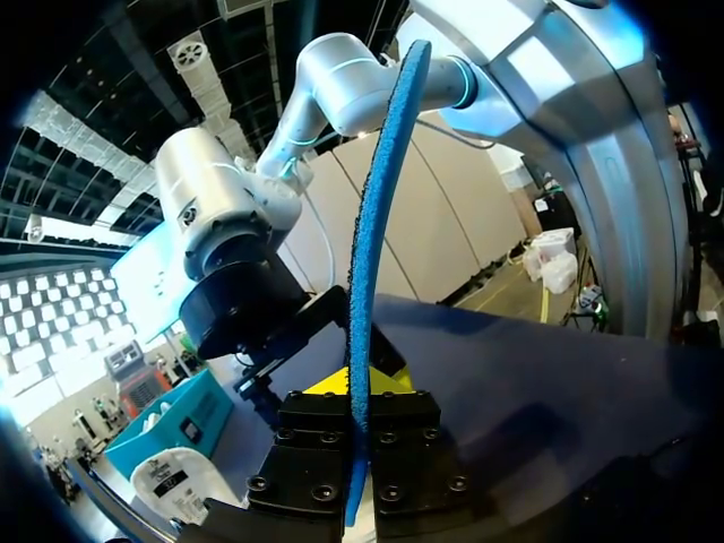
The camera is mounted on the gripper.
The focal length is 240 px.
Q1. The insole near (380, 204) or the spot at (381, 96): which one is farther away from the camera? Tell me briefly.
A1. The spot at (381, 96), it's more distant.

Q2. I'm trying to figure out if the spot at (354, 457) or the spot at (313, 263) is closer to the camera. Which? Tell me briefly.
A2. The closer one is the spot at (354, 457).

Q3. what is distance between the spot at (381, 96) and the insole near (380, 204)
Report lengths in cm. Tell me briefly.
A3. It comes to 30.7 centimetres.

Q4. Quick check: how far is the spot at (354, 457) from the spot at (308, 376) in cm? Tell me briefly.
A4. 53.8 centimetres

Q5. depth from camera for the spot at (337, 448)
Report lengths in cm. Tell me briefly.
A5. 6.2 centimetres from the camera.

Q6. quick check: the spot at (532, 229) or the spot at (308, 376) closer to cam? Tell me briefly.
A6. It's the spot at (308, 376).

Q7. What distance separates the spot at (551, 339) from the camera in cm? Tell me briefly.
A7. The camera is 22.6 centimetres from the spot at (551, 339).

